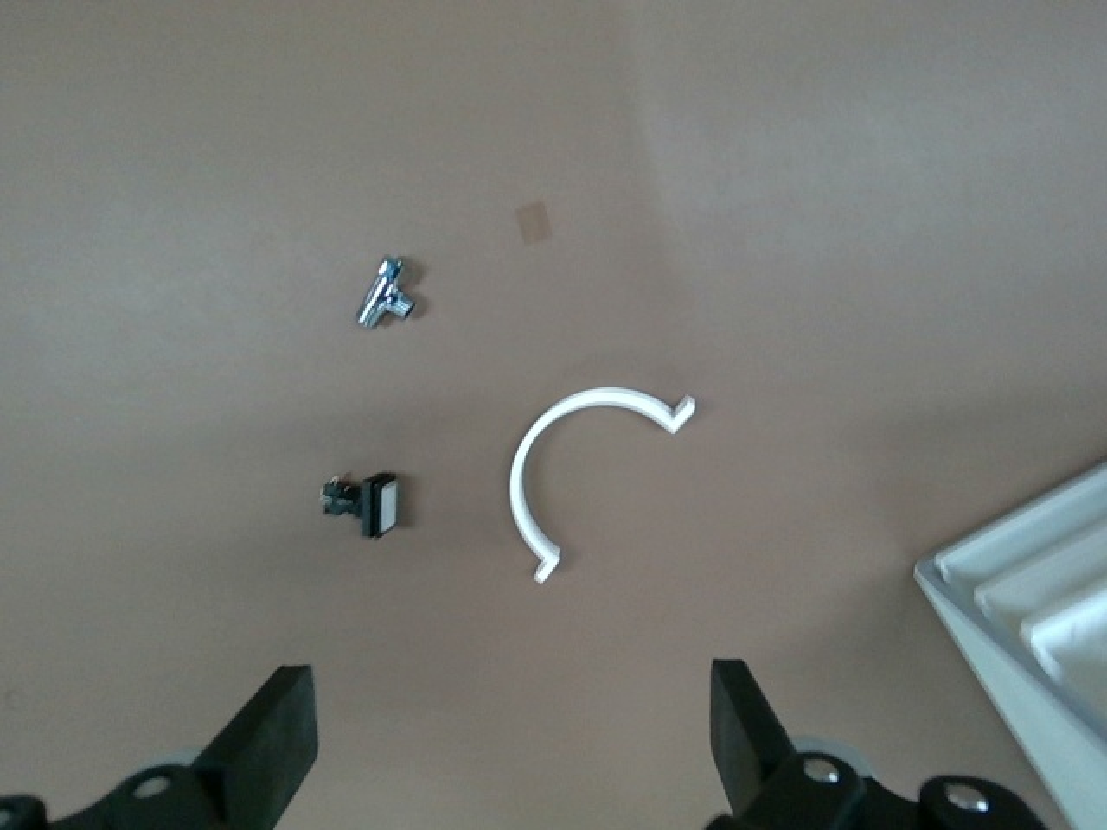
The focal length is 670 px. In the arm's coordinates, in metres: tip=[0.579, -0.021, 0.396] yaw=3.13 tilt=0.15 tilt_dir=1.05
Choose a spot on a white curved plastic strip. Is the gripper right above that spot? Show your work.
White curved plastic strip: pixel (625, 398)
Spot straight below the gripper: (582, 390)
Offset right in the image ≈ 0.035 m
Offset up in the image ≈ -0.006 m
Image right, in the arm's axes = (cos(yaw), sin(yaw)) = (cos(3.13), sin(3.13)) = (-1.000, 0.012)
Image up, in the arm's axes = (-sin(yaw), cos(yaw)) = (-0.012, -1.000)
Move = offset right × image right + offset up × image up = 0.035 × (-1.000, 0.012) + (-0.006) × (-0.012, -1.000) = (-0.035, 0.006) m
Target = tip + move = (0.579, -0.021) + (-0.035, 0.006) = (0.544, -0.015) m
Length of the move = √((-0.035)² + 0.006²) = 0.036 m
Lined up (within 0.02 m)? 0.036 ≥ 0.02, so no
